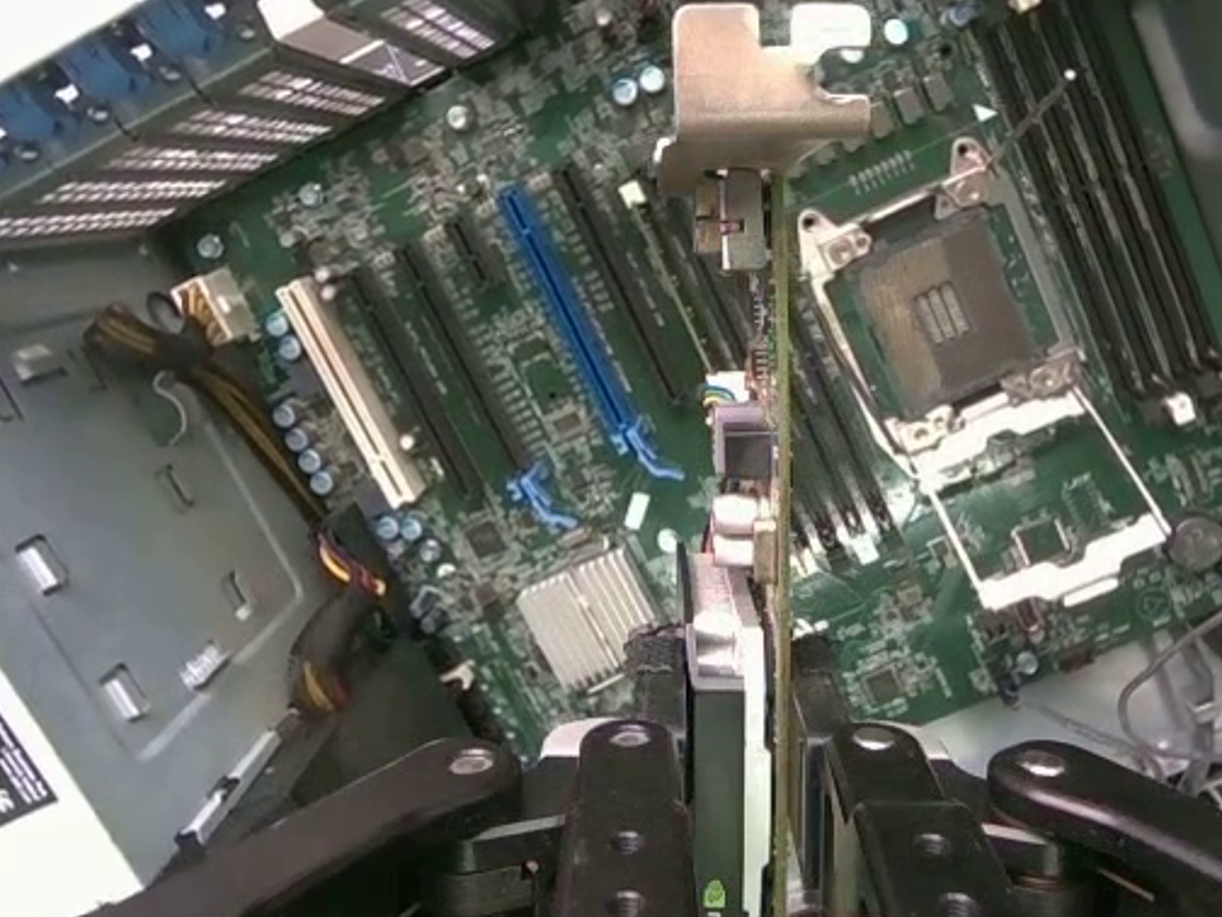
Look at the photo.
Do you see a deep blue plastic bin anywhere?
no
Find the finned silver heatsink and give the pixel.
(587,612)
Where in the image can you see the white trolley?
white trolley not found
